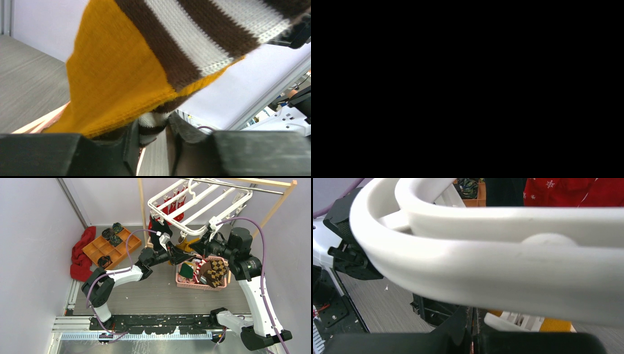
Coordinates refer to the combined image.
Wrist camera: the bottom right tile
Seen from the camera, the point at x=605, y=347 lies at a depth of 44.9 cm.
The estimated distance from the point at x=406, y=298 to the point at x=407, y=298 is 0.4 cm.
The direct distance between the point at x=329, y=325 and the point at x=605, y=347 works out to 73.3 cm.
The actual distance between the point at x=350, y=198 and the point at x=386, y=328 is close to 40.4 cm.
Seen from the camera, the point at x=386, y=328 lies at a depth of 53.6 cm.
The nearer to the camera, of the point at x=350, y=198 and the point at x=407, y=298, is the point at x=350, y=198.
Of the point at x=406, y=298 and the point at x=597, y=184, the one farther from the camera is the point at x=406, y=298.
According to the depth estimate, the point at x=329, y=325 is 55.0 cm from the camera.
